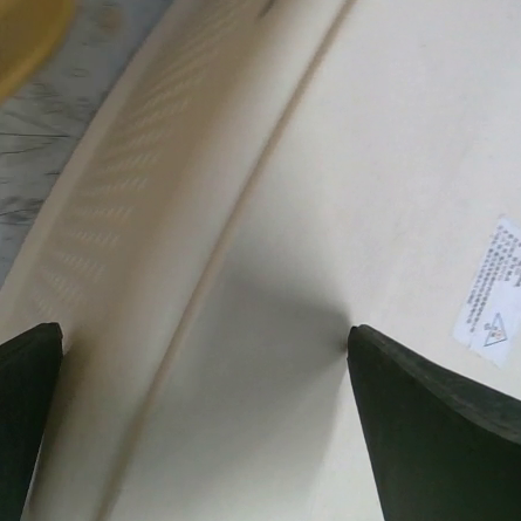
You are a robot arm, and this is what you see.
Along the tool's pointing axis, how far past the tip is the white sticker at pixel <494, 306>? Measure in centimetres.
In the pointing direction, the distance still to close between the jaws and the white sticker at pixel <494, 306> is 2.1 centimetres.
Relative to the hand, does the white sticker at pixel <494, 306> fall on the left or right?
The lateral correction needed for the white sticker at pixel <494, 306> is to the right.
